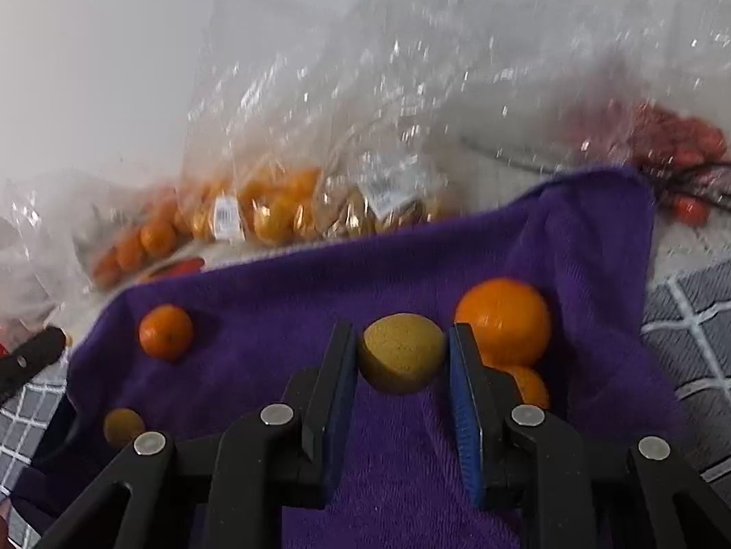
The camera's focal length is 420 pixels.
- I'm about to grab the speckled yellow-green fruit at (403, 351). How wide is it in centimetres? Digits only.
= 2.2
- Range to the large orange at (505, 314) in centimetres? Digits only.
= 16.3
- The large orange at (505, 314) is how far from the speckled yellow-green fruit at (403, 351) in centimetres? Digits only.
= 6.9
